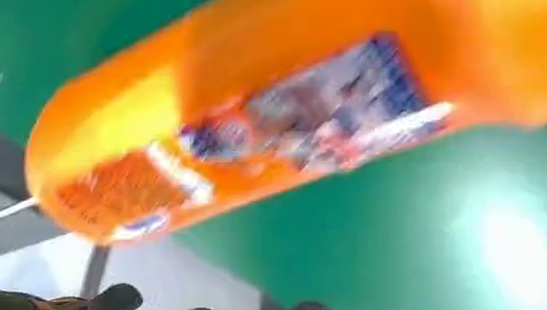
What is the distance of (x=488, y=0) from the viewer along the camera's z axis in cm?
14.9

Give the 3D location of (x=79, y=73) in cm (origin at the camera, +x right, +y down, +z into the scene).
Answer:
(-10.1, -4.3, 26.6)

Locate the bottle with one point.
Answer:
(366,92)

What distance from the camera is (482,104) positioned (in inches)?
6.92

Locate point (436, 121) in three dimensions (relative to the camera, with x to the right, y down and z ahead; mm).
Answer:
(53, -11, 185)

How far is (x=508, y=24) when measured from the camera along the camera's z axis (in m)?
0.151

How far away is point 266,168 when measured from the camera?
201 millimetres

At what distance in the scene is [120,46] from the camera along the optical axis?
0.814ft

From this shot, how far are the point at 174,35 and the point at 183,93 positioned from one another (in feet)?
0.081

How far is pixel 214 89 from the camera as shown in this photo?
0.182 metres

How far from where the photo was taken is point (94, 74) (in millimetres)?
224

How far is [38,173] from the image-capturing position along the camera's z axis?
0.731ft
